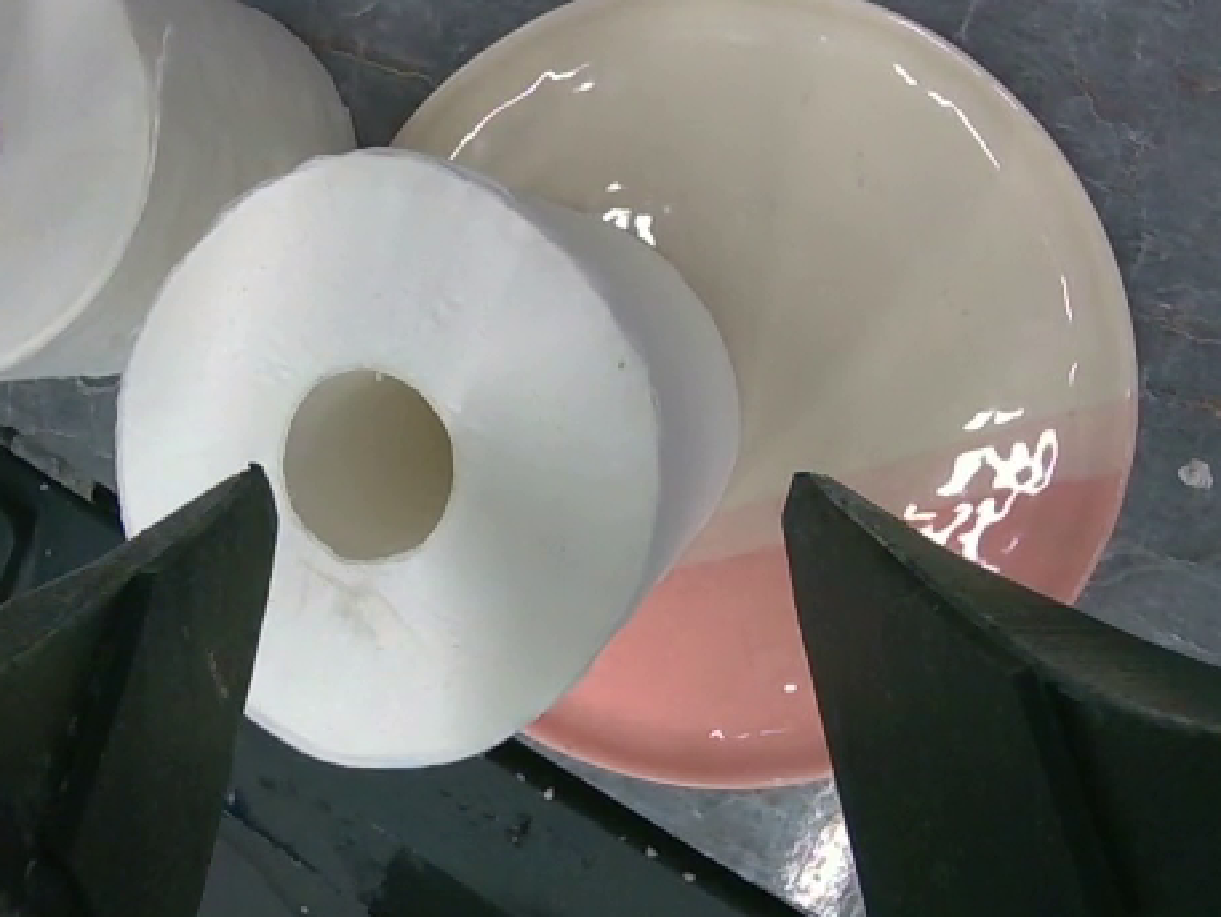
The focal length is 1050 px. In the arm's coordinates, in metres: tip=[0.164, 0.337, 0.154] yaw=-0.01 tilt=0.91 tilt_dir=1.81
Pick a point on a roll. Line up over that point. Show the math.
Roll: at (478, 390)
Spot straight below the gripper: (582, 477)
Error right in the image ≈ -0.018 m
Error up in the image ≈ 0.015 m
Image right, in the arm's axes = (cos(yaw), sin(yaw)) = (cos(-0.01), sin(-0.01)) = (1.000, -0.010)
Image up, in the arm's axes = (-sin(yaw), cos(yaw)) = (0.010, 1.000)
Move = error right · image right + error up · image up = -0.018 · (1.000, -0.010) + 0.015 · (0.010, 1.000) = (-0.018, 0.015) m
Goal = tip + move = (0.164, 0.337) + (-0.018, 0.015) = (0.146, 0.352) m
Distance to move = √((-0.018)² + 0.015²) = 0.023 m
Lined up already (within 0.02 m)? 0.023 ≥ 0.02, so no
